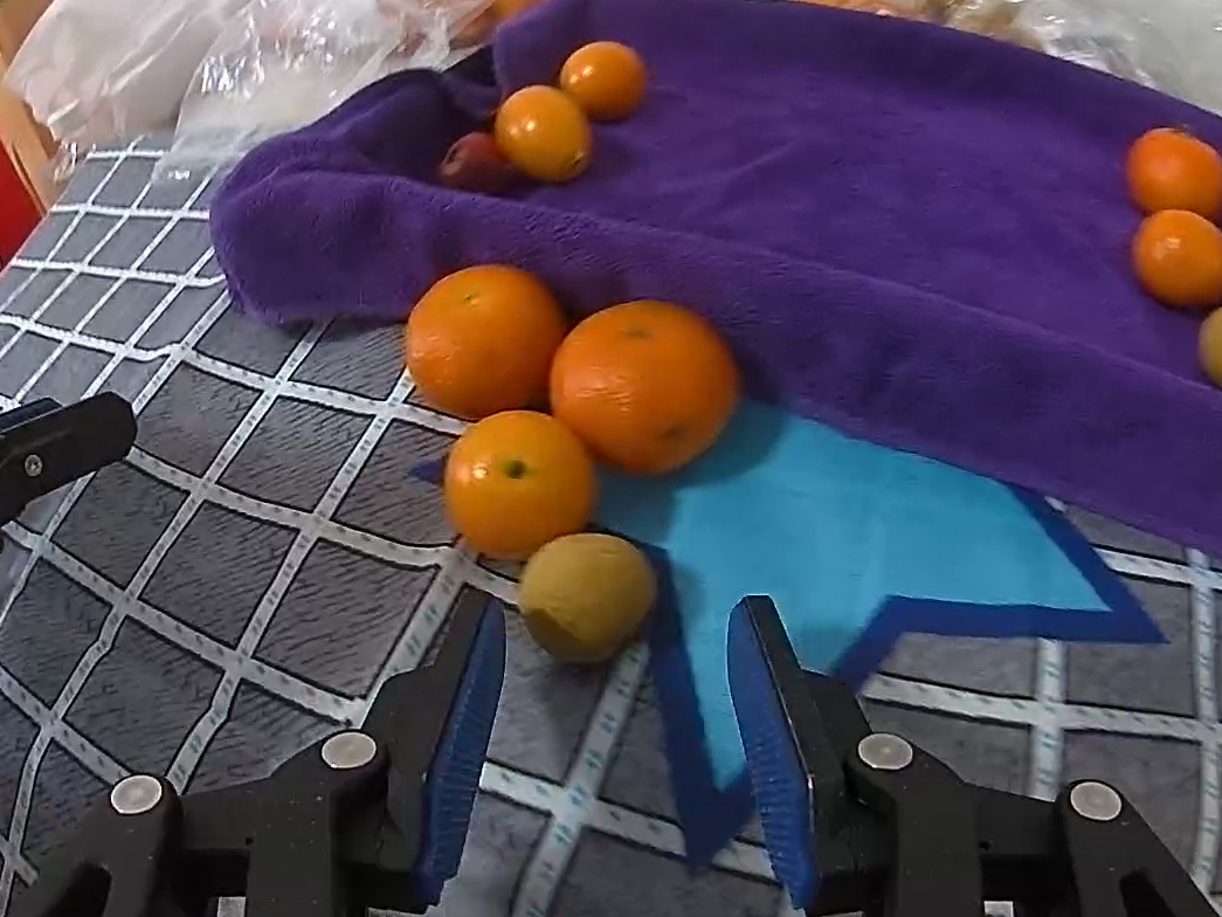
Toward the purple towel located at x=903, y=218, the orange located at x=643, y=381 must move in the image in this vertical direction: up.
Distance to the camera of the orange located at x=643, y=381, compared with the purple towel located at x=903, y=218: closer.
direction to move the orange located at x=643, y=381 to reach the purple towel located at x=903, y=218, left or right: right
